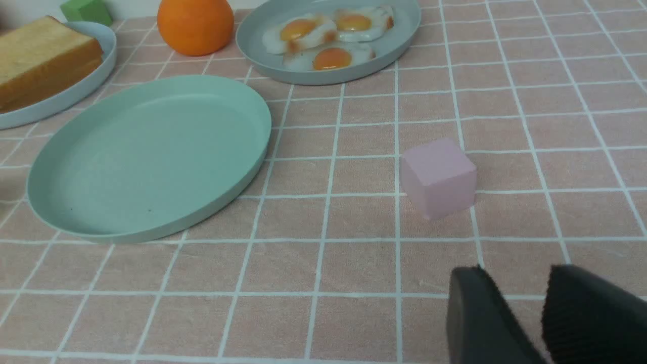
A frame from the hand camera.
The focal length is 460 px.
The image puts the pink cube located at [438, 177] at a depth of 27 cm.
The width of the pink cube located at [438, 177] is 5 cm.
